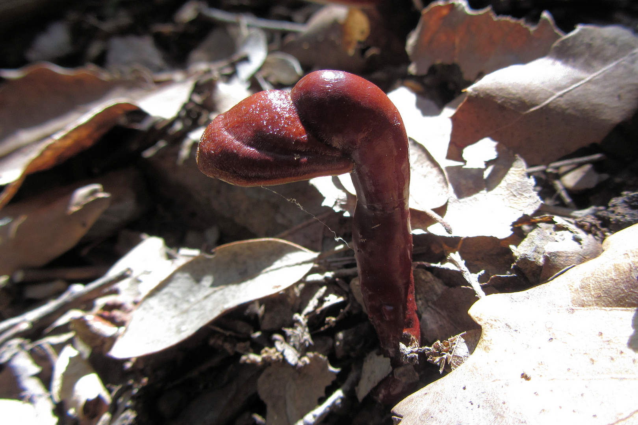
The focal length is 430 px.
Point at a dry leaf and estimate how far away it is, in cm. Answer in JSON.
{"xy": [210, 292], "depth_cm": 11.2}
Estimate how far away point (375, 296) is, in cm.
9.3
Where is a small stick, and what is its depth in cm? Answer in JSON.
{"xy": [252, 20], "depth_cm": 19.6}
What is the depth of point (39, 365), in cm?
12.1
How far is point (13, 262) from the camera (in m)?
0.141
